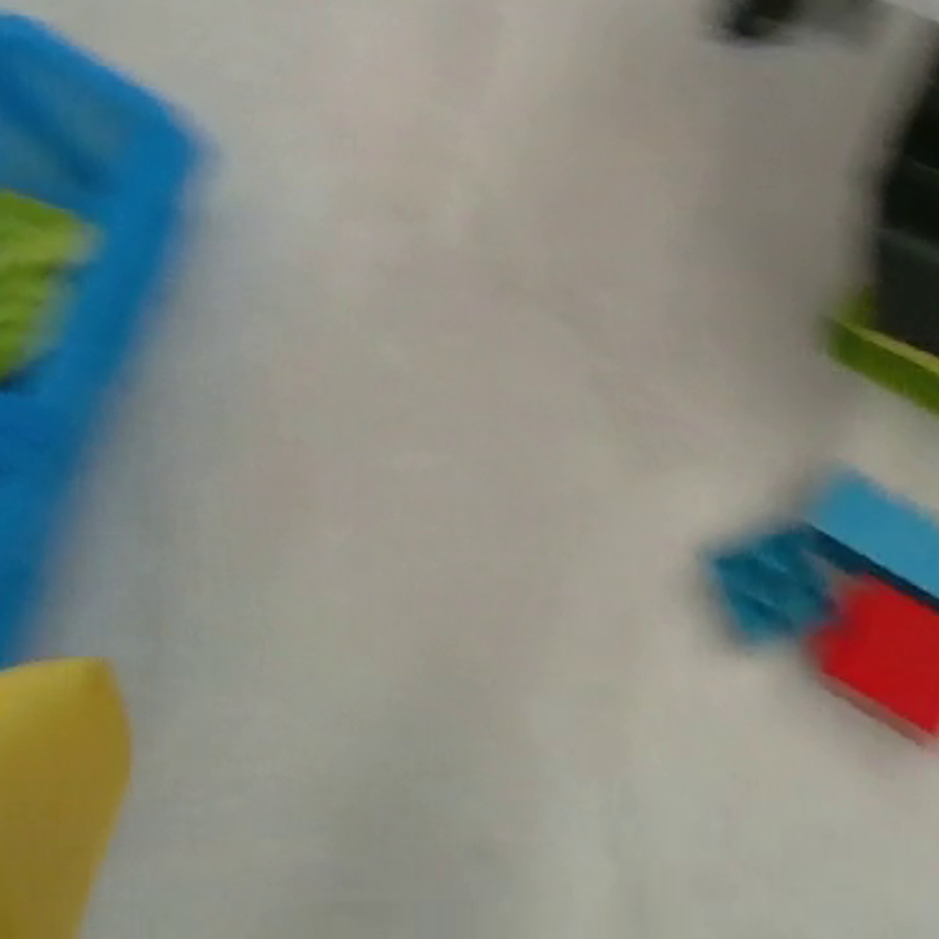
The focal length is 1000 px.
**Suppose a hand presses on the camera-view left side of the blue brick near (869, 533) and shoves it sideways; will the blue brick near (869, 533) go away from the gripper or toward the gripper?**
away from the gripper

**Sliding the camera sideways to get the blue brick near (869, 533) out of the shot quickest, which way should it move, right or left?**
left

